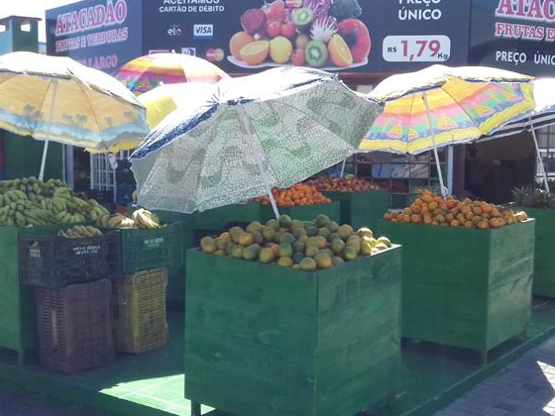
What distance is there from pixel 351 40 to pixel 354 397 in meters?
9.31

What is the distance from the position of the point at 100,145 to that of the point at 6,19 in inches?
440

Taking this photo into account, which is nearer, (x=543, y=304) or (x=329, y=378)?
(x=329, y=378)

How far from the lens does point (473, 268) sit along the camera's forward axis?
5.96m

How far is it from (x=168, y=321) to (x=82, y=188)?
9.10m

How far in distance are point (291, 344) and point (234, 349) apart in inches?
18.5

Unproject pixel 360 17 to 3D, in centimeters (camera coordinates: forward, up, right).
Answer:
(1269, 357, 155)

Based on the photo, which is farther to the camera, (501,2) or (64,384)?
(501,2)

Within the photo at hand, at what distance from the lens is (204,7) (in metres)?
13.4

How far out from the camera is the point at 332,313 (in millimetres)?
4309

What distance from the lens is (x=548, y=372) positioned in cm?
614

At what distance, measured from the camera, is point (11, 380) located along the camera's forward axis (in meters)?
5.79

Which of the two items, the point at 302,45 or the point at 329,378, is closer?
the point at 329,378

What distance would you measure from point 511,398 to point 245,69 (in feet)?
30.3

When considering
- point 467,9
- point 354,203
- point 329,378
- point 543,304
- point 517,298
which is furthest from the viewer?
point 467,9

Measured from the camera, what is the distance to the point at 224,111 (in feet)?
15.2

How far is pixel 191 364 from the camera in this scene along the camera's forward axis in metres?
4.74

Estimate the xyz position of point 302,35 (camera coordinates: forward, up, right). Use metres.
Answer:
(12.89, 3.29, 0.48)

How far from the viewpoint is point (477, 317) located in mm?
5945

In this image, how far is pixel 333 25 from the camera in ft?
42.0

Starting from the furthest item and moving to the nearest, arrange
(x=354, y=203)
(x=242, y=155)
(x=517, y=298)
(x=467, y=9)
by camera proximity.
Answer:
1. (x=467, y=9)
2. (x=354, y=203)
3. (x=517, y=298)
4. (x=242, y=155)

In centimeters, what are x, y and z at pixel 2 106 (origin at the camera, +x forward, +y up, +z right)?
(653, 99, -267)

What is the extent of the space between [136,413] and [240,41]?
31.2ft
